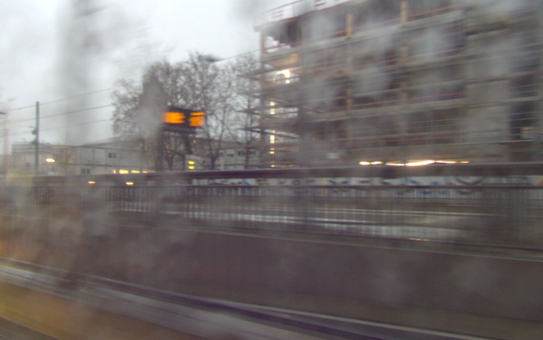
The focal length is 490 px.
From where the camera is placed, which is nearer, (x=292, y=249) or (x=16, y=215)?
(x=292, y=249)

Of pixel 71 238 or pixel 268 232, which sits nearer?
pixel 268 232

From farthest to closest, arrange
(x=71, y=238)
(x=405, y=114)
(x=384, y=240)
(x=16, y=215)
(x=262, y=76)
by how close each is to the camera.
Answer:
(x=262, y=76) > (x=405, y=114) > (x=16, y=215) > (x=71, y=238) > (x=384, y=240)

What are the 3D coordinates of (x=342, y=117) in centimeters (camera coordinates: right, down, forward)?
(695, -509, 5072)

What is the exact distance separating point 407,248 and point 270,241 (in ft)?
8.52

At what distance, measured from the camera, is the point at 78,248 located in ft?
43.7

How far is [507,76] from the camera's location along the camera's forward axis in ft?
135

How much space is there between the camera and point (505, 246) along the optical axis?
7.97 m

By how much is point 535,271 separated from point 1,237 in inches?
615

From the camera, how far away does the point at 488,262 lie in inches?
300

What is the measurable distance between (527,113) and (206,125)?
40.5 meters

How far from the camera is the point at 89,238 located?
43.3 ft

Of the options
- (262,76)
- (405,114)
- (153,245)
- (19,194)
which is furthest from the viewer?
(262,76)

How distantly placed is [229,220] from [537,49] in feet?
122

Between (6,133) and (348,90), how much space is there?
35319mm

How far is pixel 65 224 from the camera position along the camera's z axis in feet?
45.5

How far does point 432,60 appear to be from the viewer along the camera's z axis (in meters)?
44.2

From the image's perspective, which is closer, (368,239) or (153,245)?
(368,239)

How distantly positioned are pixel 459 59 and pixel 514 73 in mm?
4555

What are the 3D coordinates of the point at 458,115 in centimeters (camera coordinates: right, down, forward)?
(1703, -487, 4855)

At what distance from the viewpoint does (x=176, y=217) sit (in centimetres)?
1401

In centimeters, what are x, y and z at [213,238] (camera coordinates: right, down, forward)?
(-124, 144, 1057)

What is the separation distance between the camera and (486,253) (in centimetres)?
778
